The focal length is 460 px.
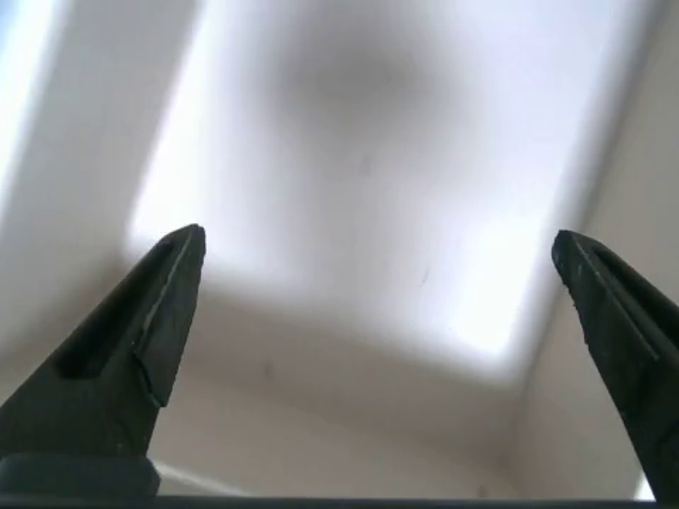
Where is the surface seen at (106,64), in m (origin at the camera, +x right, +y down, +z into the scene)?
(-0.125, -0.102, 0.250)

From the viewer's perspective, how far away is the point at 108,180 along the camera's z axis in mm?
296

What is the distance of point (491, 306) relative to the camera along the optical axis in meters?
0.351

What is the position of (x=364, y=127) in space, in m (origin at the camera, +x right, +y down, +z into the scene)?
(0.019, -0.095, 0.345)

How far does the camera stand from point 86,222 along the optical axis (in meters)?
0.287

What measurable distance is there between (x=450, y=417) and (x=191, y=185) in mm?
260

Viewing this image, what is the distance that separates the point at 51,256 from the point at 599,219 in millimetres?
354

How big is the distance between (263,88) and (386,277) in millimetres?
167

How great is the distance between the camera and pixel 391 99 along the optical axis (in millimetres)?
346

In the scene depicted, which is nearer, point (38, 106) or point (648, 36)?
point (38, 106)

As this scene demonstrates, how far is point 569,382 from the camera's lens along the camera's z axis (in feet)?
0.983

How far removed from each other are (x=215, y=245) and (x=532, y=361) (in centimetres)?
25.4

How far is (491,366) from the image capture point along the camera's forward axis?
0.351m

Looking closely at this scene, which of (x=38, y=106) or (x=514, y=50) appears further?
(x=514, y=50)

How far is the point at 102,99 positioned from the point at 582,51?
0.342m

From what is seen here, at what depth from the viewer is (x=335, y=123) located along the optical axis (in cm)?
34.4

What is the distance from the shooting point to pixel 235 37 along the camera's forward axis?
0.337 m

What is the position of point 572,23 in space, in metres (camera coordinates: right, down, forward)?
(0.181, -0.180, 0.353)

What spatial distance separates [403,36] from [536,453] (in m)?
0.314

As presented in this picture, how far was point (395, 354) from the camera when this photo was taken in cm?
34.9

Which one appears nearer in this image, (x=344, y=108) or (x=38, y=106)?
(x=38, y=106)
